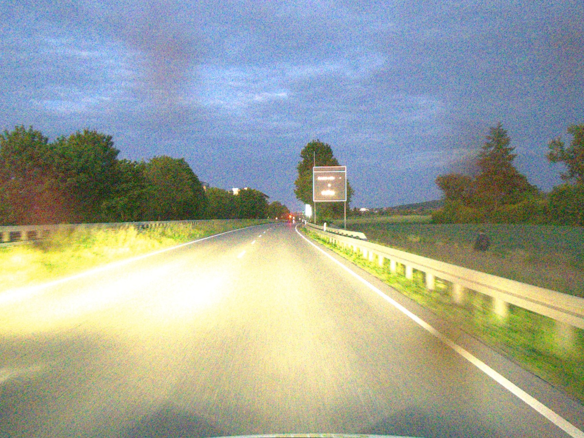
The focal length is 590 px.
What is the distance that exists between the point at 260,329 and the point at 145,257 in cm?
1460

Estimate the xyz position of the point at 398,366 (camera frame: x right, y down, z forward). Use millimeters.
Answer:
(1105, 1459, 6118)

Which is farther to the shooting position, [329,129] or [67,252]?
[329,129]

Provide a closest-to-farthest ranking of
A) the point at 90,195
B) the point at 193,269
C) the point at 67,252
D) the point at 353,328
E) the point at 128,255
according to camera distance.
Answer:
1. the point at 353,328
2. the point at 193,269
3. the point at 67,252
4. the point at 128,255
5. the point at 90,195

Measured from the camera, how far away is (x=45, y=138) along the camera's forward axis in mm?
55733

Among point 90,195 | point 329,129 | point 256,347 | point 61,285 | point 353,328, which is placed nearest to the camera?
point 256,347

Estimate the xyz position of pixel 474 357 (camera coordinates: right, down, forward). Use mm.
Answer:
(2023, 1457, 6537)

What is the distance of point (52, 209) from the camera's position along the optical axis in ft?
184

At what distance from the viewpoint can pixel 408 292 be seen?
1227 centimetres

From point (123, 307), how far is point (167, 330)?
2276mm

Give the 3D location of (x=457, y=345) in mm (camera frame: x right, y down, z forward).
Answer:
(2001, 1453, 7118)

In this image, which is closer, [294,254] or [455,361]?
[455,361]

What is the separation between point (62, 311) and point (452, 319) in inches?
241

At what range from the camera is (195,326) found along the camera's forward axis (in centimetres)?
823

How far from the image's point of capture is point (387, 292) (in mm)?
12166

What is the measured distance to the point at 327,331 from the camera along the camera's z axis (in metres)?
7.99

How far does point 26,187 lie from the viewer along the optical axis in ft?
168

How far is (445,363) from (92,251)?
52.3 feet

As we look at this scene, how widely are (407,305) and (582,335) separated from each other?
3369mm

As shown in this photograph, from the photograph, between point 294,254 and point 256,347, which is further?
point 294,254

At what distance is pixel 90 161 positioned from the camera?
55331 millimetres

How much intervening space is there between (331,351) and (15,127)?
56.9m

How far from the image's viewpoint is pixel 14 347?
6.86 metres
